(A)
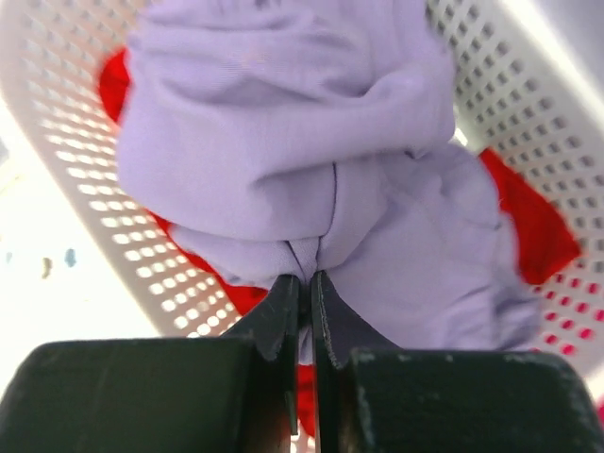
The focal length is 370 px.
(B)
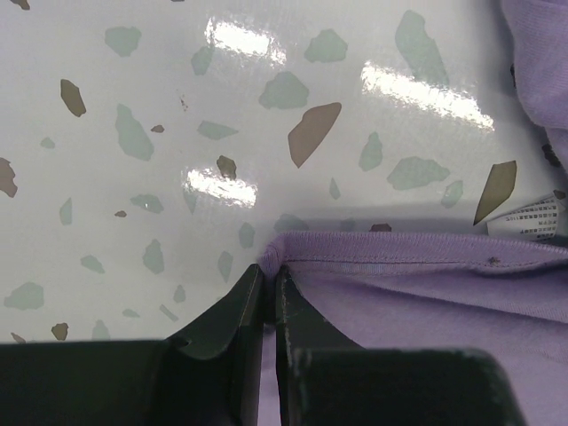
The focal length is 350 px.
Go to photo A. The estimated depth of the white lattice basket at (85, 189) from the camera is 20.5 cm.
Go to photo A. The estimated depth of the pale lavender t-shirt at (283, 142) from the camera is 13.3 cm.
